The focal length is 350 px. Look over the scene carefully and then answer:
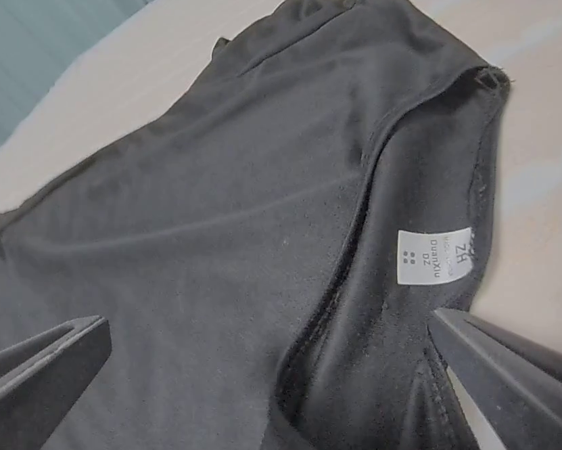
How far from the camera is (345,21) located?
0.701 ft

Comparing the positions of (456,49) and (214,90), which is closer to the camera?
(456,49)

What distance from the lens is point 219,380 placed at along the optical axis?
143 mm

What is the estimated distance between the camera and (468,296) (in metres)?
0.112

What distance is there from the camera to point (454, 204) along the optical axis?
12.9 cm

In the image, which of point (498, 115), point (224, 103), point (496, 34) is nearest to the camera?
point (498, 115)

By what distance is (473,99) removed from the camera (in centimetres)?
14.5

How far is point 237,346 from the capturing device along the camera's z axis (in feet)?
0.486

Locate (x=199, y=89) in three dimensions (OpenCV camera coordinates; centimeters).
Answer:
(-7.0, -11.4, 27.9)

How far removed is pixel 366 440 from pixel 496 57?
18.1 cm

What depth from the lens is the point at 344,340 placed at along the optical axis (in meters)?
0.123

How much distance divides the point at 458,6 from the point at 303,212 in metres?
0.173

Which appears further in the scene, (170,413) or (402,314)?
(170,413)

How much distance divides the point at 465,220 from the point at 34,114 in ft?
3.879

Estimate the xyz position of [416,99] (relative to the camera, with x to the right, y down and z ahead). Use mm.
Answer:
(61, -53, 143)

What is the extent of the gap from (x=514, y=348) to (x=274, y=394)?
0.083m

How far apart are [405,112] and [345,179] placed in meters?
0.041

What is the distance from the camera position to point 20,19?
4.277 feet

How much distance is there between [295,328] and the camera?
0.139 m

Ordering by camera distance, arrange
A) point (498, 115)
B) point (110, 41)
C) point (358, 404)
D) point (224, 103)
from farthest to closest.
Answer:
point (110, 41) → point (224, 103) → point (498, 115) → point (358, 404)

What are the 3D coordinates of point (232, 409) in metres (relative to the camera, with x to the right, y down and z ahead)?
(-0.018, 0.073, 0.133)

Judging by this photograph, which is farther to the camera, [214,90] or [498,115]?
[214,90]

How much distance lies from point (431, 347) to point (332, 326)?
1.38 inches
